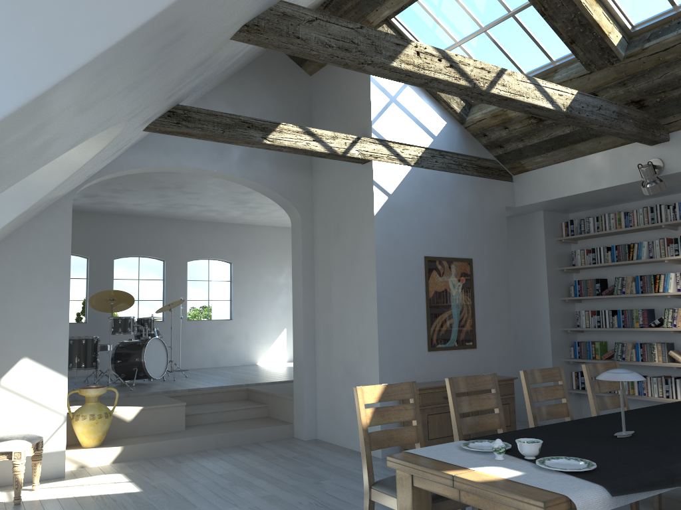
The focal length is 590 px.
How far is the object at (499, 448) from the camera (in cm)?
276.9
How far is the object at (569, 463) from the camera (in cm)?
259.2
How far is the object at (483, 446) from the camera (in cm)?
299.1
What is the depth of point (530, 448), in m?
2.727
